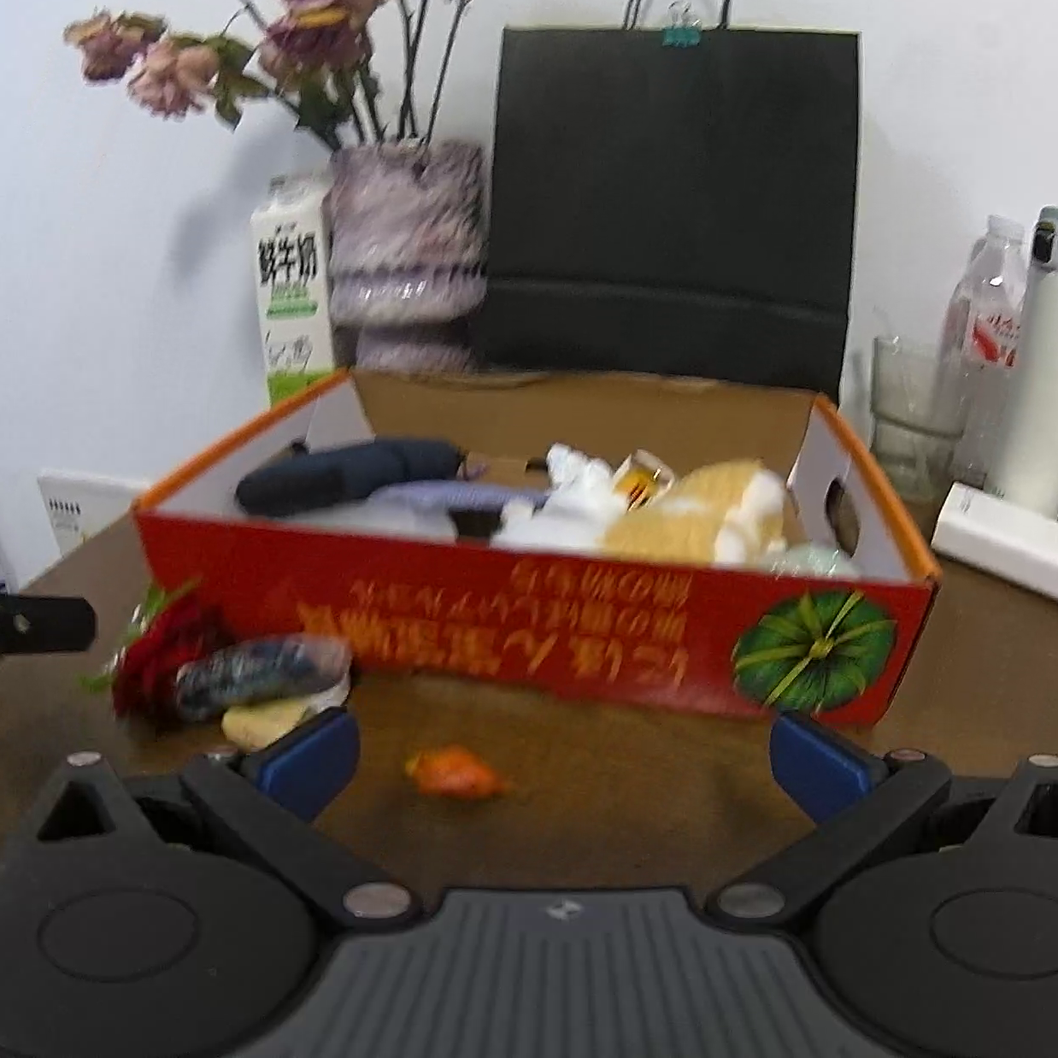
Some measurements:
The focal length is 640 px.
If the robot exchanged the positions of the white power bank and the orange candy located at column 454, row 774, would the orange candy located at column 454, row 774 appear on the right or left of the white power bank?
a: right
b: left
a
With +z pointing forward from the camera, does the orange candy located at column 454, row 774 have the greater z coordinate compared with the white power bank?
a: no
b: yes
a
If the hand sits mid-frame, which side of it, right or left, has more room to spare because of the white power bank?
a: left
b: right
a
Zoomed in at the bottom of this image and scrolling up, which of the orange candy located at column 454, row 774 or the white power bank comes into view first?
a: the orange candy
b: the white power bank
a
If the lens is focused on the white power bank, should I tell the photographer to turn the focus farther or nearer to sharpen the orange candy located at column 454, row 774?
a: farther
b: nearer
b
